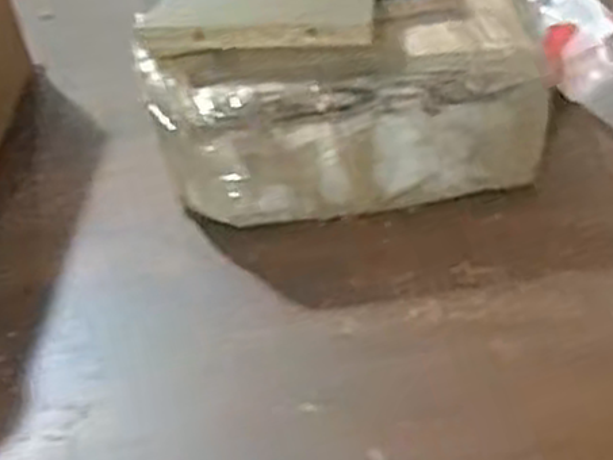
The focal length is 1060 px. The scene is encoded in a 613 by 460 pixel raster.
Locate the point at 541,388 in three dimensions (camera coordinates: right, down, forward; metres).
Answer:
(0.125, 0.084, 0.559)

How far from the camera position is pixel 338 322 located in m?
0.590

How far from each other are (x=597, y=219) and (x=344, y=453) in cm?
21.7

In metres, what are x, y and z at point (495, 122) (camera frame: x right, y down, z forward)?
(0.109, -0.062, 0.601)

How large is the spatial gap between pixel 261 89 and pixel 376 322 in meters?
0.143

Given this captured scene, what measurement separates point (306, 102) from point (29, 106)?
0.814 ft

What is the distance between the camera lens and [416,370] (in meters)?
0.567

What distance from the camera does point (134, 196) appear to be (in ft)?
2.172

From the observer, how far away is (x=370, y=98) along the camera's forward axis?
1.908 ft

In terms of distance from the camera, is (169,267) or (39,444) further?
(169,267)

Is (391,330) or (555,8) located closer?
(391,330)

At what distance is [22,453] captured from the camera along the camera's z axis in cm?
55.6

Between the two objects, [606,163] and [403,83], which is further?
[606,163]

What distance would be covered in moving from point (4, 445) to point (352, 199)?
23.4cm

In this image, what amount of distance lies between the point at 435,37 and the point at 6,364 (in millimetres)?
300

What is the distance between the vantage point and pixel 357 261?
0.620 meters

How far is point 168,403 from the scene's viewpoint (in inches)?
22.49

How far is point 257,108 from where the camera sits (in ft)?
1.893

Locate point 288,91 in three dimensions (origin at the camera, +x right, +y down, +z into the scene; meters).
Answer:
(-0.010, -0.076, 0.575)

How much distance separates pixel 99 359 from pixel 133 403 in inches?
1.40

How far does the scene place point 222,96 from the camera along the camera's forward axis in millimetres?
576
